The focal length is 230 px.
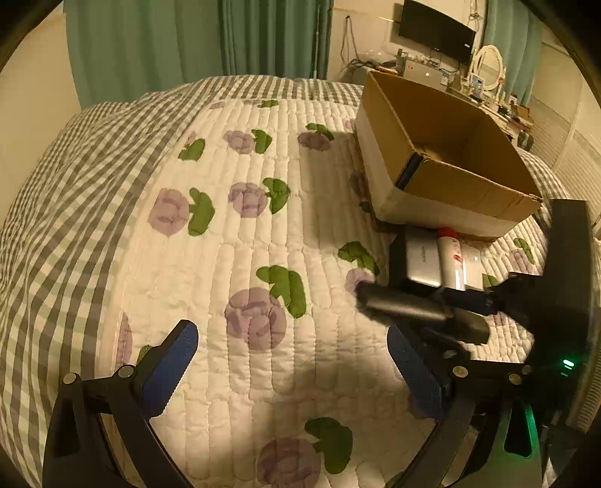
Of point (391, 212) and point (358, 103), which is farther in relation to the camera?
point (358, 103)

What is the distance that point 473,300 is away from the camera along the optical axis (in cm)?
14.0

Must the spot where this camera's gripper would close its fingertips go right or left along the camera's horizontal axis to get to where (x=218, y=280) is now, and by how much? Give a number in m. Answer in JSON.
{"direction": "left", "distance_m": 0.053}

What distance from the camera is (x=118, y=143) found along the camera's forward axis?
230 mm

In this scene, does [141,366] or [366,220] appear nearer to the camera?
[141,366]

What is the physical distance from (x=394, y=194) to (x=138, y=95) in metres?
1.22

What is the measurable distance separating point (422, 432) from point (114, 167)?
387 millimetres

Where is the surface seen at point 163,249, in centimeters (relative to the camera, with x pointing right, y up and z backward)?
(-9.0, 0.5, -14.5)

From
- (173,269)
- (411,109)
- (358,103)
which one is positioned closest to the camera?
(173,269)

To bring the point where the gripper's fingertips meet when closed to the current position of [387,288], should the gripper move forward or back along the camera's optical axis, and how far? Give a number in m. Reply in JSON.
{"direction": "forward", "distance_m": 0.041}

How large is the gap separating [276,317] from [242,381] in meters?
0.05

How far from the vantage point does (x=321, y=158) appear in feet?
0.88

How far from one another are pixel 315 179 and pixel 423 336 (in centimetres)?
19.1

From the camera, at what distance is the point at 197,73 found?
3.623ft

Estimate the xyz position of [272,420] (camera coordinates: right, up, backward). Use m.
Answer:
(-0.013, -0.107, -0.123)

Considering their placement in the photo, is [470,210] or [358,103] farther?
[358,103]

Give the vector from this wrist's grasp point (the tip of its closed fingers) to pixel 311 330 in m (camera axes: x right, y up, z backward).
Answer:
(0.014, -0.015, -0.019)

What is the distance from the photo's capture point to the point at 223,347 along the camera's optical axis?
139mm

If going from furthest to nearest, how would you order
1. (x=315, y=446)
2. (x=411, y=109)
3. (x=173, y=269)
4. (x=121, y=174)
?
(x=411, y=109) → (x=121, y=174) → (x=173, y=269) → (x=315, y=446)

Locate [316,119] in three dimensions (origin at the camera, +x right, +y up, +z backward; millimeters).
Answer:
(39, 214, -314)

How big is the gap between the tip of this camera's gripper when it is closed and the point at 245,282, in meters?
0.05

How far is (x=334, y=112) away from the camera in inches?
12.89

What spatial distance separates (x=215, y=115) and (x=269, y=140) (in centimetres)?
9.6

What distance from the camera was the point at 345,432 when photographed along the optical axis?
0.387 ft

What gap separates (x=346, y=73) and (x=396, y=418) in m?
2.22

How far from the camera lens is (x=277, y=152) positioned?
26.1cm

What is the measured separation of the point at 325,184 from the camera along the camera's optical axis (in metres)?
0.24
